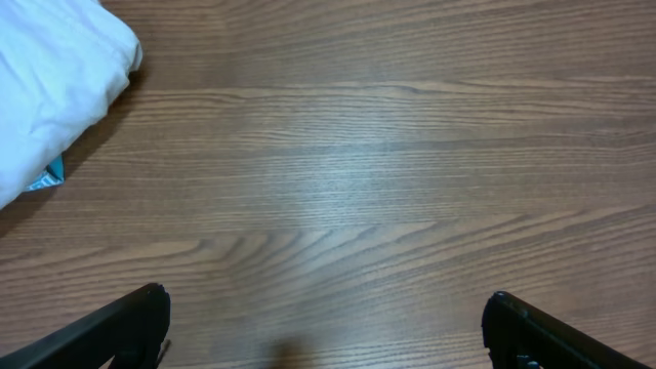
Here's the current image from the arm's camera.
What's the horizontal offset of the cloth located at (69, 45) from the tool tip in this view? Reply in plain English.
212 mm to the left, more or less.
Along the gripper's axis, how far is the cloth located at (69, 45) ahead of the jaws? Reply in plain English.
Approximately 220 mm.
I'm the arm. In my wrist camera, how far is the cloth located at (69, 45) above or below where I'm pointing? Reply in plain English.
I'd say 56 mm up.
